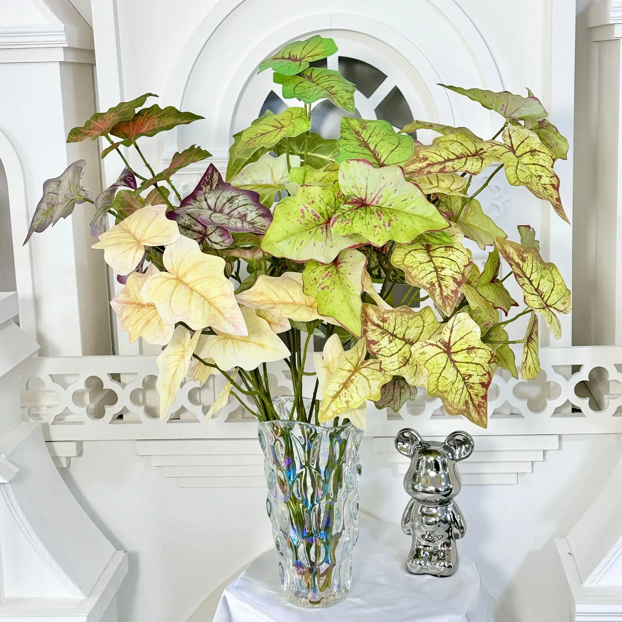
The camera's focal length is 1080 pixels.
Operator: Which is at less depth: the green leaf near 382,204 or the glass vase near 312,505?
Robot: The green leaf is closer.
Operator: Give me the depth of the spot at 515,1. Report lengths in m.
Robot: It's roughly 1.64 m from the lens.
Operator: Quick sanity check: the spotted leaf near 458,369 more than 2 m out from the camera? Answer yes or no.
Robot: no
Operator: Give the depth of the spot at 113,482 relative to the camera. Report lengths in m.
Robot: 1.75 m.
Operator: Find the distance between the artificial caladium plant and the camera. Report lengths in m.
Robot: Maybe 1.20 m.
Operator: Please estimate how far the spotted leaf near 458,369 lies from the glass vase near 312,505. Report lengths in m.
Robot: Best guess: 0.30 m.
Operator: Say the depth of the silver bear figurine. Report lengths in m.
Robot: The camera is 1.51 m from the silver bear figurine.
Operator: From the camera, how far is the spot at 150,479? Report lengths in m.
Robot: 1.75 m from the camera.
